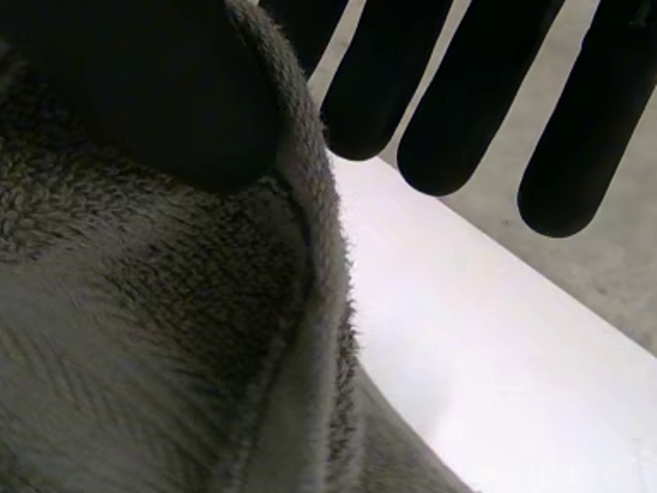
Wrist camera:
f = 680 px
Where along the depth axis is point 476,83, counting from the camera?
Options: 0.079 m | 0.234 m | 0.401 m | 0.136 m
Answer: 0.136 m
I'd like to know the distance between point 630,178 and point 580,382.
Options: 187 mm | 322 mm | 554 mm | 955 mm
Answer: 187 mm
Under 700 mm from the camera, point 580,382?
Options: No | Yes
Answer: Yes
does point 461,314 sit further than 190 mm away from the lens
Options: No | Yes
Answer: Yes
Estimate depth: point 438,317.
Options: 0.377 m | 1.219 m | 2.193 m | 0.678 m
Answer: 0.377 m
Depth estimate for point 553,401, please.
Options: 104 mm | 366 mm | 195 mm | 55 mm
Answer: 366 mm
